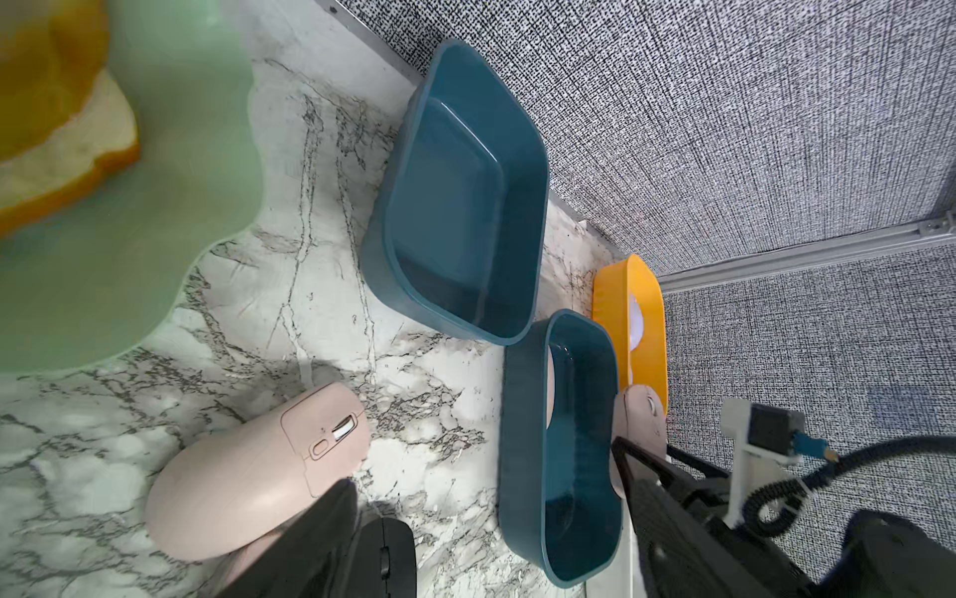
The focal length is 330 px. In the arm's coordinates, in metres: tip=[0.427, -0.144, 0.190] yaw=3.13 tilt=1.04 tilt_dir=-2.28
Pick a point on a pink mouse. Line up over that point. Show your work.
Pink mouse: at (254, 474)
Where the gripper would land: (302, 447)
Error right in the picture ≈ -0.022 m
Error up in the picture ≈ -0.010 m
Picture right, in the arm's axes = (cos(yaw), sin(yaw)) = (cos(3.13), sin(3.13)) = (-1.000, 0.012)
Picture up, in the arm's axes = (-sin(yaw), cos(yaw)) = (-0.012, -1.000)
Move = error right × picture right + error up × picture up = -0.022 × (-1.000, 0.012) + (-0.010) × (-0.012, -1.000) = (0.022, 0.010) m
Target = tip + move = (0.427, -0.144) + (0.022, 0.010) = (0.449, -0.134) m
Length of the move = √(0.022² + 0.010²) = 0.024 m
Lined up to begin with (within 0.02 m)? 0.024 ≥ 0.02, so no
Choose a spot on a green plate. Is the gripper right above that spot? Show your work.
Green plate: at (94, 268)
Where the gripper would land: (302, 447)
Error right in the picture ≈ -0.093 m
Error up in the picture ≈ 0.079 m
Picture right, in the arm's axes = (cos(yaw), sin(yaw)) = (cos(3.13), sin(3.13)) = (-1.000, 0.012)
Picture up, in the arm's axes = (-sin(yaw), cos(yaw)) = (-0.012, -1.000)
Move = error right × picture right + error up × picture up = -0.093 × (-1.000, 0.012) + 0.079 × (-0.012, -1.000) = (0.092, -0.080) m
Target = tip + move = (0.427, -0.144) + (0.092, -0.080) = (0.519, -0.224) m
Length of the move = √(0.092² + (-0.080)²) = 0.122 m
Lined up (within 0.02 m)? 0.122 ≥ 0.02, so no
